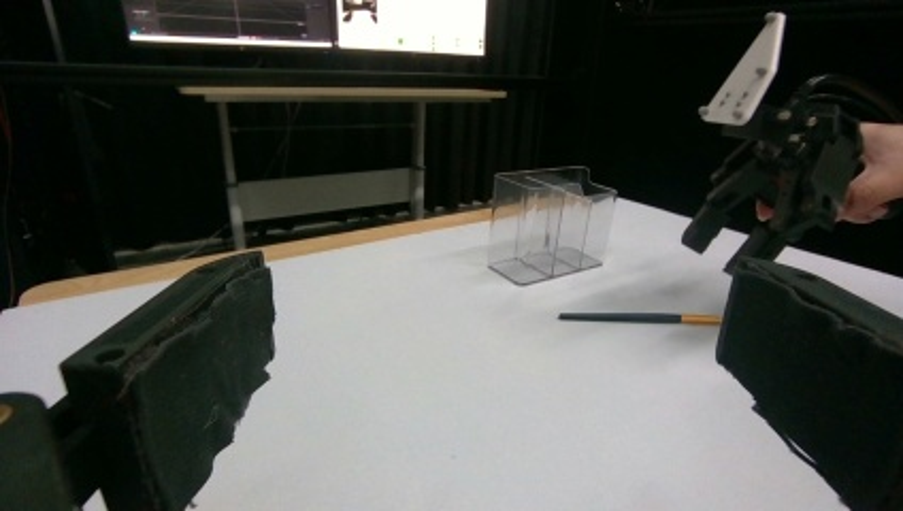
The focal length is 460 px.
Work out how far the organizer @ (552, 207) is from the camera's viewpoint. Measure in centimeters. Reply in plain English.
From the viewpoint of this photo, the organizer @ (552, 207) is 45 centimeters away.

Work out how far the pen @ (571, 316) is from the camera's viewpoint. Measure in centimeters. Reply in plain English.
From the viewpoint of this photo, the pen @ (571, 316) is 41 centimeters away.

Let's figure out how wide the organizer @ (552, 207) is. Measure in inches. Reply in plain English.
Edge to edge, the organizer @ (552, 207) spans 5 inches.

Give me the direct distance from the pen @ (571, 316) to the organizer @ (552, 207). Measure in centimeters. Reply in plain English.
The actual distance between the pen @ (571, 316) and the organizer @ (552, 207) is close to 11 centimeters.

